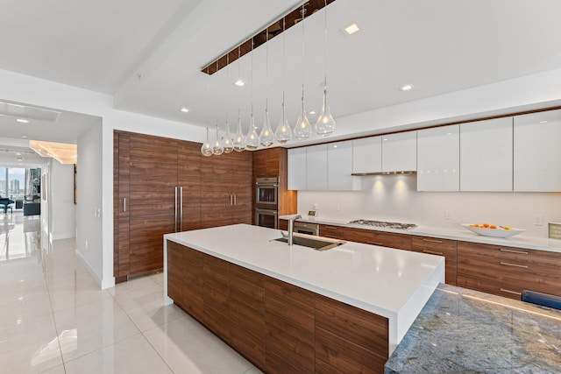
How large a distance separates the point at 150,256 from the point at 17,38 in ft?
9.90

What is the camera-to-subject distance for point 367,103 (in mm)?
3340

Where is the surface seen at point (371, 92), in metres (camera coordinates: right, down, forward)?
(1.10, -1.15, 2.95)

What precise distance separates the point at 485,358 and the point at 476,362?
0.05 m

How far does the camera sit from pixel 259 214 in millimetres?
5285

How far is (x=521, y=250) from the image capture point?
8.12ft

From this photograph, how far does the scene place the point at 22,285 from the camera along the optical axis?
351 cm

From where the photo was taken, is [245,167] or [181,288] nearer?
[181,288]

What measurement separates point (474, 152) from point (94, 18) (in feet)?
13.4

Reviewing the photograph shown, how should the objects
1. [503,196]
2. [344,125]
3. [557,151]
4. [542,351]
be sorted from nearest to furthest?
[542,351] → [557,151] → [503,196] → [344,125]

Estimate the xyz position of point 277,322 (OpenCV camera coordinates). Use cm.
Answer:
(-2, 93, 166)

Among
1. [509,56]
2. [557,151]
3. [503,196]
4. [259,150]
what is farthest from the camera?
[259,150]

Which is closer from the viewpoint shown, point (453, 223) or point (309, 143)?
point (453, 223)

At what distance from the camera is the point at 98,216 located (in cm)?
362

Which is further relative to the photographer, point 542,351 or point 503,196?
point 503,196

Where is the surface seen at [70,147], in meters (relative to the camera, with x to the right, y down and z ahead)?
(-5.34, -1.00, 6.20)

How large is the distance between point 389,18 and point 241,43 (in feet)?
3.51

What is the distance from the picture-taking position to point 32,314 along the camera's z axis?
2.72 meters

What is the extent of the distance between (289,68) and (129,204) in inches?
121

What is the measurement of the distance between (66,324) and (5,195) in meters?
18.1

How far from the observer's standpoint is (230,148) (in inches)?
107

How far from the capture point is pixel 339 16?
5.41 feet

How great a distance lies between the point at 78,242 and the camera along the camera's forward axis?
16.2ft
